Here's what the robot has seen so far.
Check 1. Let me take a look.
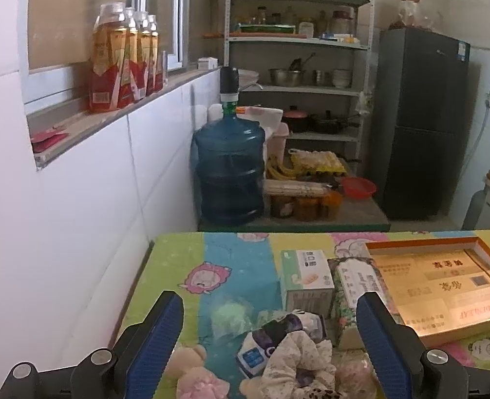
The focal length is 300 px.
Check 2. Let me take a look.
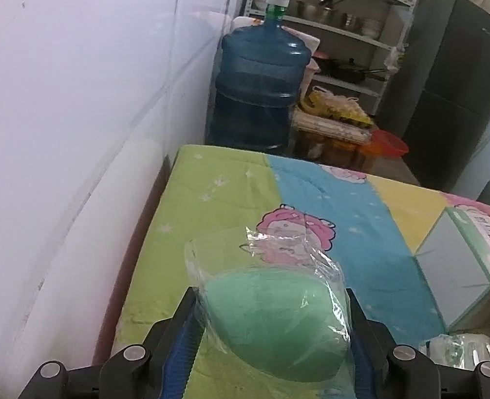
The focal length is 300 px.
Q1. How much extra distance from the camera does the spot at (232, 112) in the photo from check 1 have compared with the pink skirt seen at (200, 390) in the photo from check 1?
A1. 0.793 m

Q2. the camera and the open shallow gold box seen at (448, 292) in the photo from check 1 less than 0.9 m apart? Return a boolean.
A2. True

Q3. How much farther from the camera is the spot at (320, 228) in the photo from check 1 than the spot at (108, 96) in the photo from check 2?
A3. 1.016 m

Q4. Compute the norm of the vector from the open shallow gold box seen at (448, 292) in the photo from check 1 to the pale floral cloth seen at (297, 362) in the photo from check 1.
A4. 0.318 m

